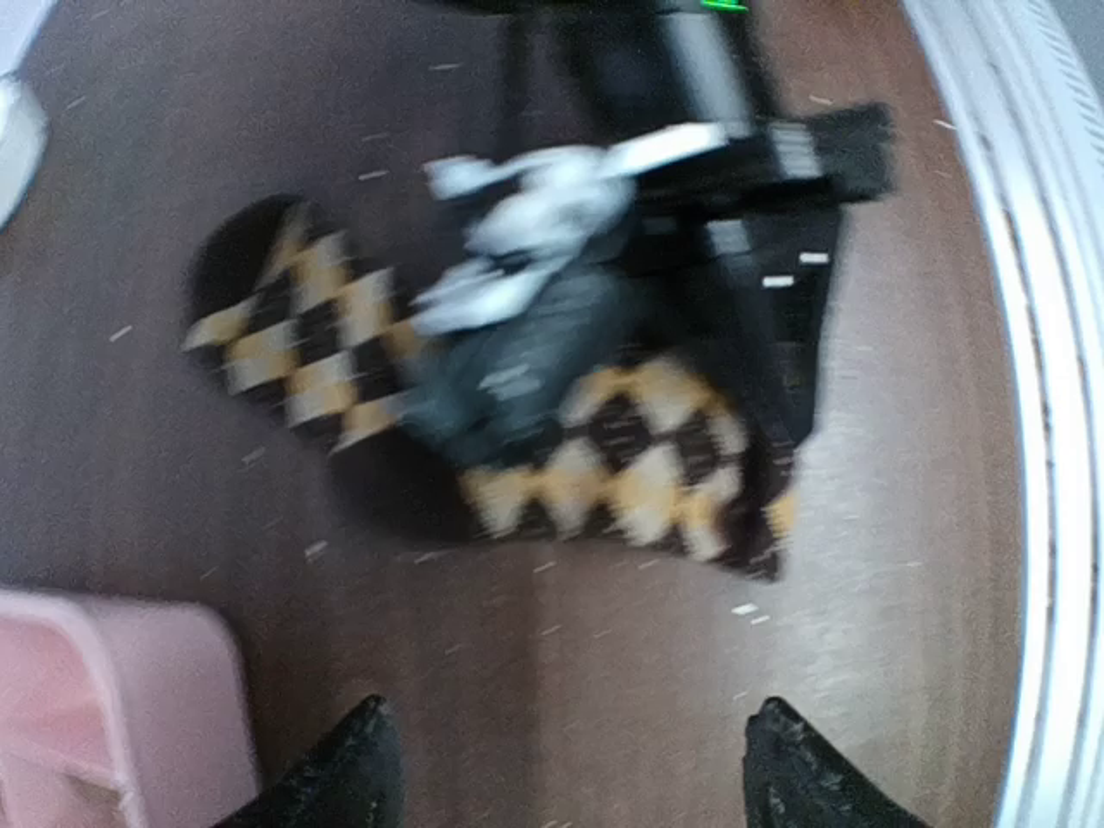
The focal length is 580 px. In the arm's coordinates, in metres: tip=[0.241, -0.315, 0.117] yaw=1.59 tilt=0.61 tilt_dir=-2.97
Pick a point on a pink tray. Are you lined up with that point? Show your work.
Pink tray: pixel (125, 733)
Spot straight below the gripper: (605, 634)
Offset right in the picture ≈ -0.134 m
Offset up in the picture ≈ -0.030 m
Picture right, in the arm's axes = (cos(yaw), sin(yaw)) = (cos(1.59), sin(1.59)) = (-0.019, 1.000)
Picture up, in the arm's axes = (-sin(yaw), cos(yaw)) = (-1.000, -0.019)
Move = offset right · picture right + offset up · picture up = -0.134 · (-0.019, 1.000) + (-0.030) · (-1.000, -0.019) = (0.033, -0.133) m
Target = tip + move = (0.241, -0.315) + (0.033, -0.133) = (0.274, -0.448) m
Distance to move = √(0.033² + (-0.133)²) = 0.137 m
Lined up (within 0.02 m)? 0.137 ≥ 0.02, so no
